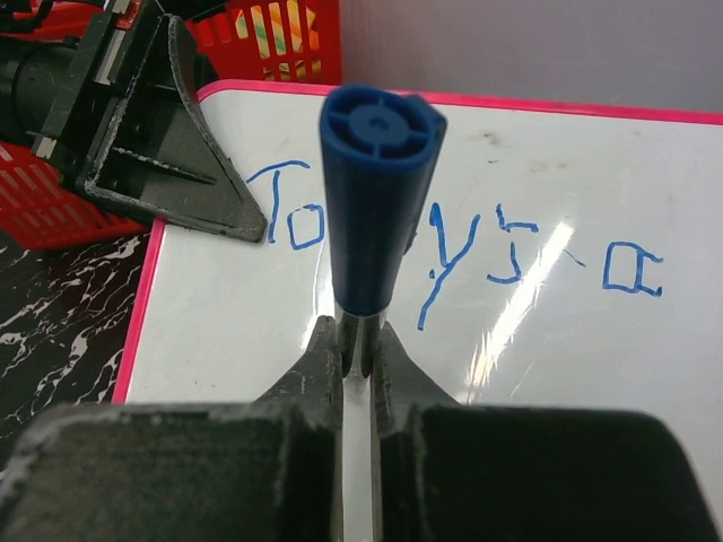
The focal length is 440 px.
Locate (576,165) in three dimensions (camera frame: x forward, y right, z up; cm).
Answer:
(20.4, 9.8, 5.1)

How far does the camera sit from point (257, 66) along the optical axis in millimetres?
402

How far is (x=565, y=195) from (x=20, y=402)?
0.43 meters

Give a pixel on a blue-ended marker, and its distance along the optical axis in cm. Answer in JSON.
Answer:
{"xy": [377, 186], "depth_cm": 5.1}

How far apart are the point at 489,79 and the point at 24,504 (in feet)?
2.14

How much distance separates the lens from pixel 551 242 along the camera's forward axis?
19.4 cm

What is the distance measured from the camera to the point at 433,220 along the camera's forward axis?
199mm

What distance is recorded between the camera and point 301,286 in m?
0.20

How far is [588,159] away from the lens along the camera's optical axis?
204 millimetres

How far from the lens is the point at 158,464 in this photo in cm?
3.1

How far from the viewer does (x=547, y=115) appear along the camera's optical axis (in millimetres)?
211

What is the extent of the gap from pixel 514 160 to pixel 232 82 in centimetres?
15.0

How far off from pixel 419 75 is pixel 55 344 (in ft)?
1.82

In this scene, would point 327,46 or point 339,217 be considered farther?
point 327,46

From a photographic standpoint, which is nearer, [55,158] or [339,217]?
[339,217]

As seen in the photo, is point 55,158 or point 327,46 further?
point 327,46

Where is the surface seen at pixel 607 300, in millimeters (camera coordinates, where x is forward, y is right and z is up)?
(184, 101, -10)

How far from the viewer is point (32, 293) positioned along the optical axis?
0.46 m
